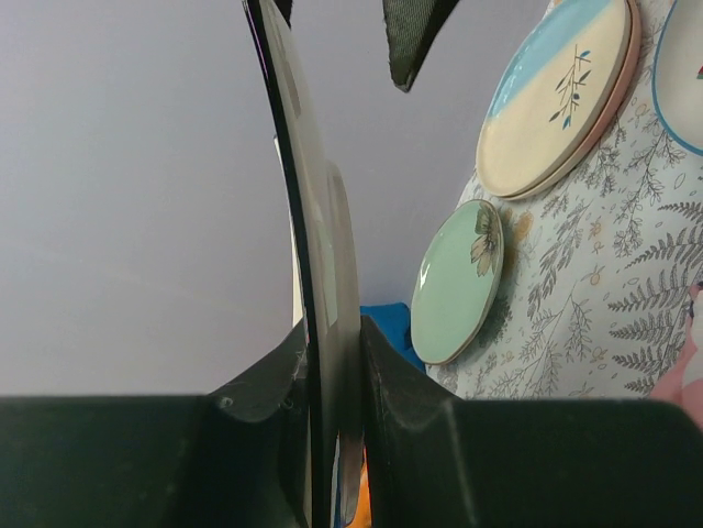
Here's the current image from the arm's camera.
pixel 202,43 z-depth: 54.3 cm.
plate (x, y): 326,220
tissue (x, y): Tissue not found.
